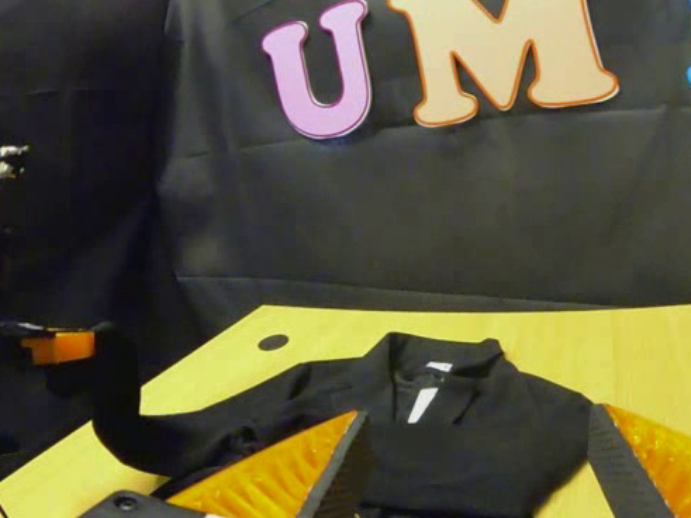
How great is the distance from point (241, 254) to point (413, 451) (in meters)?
0.904

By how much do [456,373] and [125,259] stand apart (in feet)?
3.186

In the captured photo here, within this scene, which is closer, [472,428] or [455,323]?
[472,428]

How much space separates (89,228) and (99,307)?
217mm

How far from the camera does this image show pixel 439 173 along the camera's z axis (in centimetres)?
81.7

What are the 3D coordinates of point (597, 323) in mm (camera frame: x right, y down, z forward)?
(344, 102, 566)

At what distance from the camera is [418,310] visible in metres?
0.948

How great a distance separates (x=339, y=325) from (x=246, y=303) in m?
0.540

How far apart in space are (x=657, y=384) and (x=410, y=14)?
0.779 meters

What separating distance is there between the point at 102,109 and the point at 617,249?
1.182 metres

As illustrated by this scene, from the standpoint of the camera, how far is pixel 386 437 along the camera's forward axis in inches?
16.76

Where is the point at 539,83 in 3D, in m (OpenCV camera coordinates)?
(0.299, -0.328, 0.654)

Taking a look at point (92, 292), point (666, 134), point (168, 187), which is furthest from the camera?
point (168, 187)

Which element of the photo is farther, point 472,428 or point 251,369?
point 251,369

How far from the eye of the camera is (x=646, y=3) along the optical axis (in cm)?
49.5

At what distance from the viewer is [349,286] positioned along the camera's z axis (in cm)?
103.4

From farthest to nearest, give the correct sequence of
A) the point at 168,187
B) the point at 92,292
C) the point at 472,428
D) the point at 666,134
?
the point at 168,187, the point at 92,292, the point at 666,134, the point at 472,428

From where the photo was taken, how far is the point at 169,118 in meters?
1.172

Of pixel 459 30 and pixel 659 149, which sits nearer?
pixel 659 149

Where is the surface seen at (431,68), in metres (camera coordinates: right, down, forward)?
(0.136, -0.386, 0.751)

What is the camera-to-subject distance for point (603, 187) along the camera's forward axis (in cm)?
65.2

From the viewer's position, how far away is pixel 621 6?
522mm

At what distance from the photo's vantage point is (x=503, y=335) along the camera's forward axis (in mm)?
616
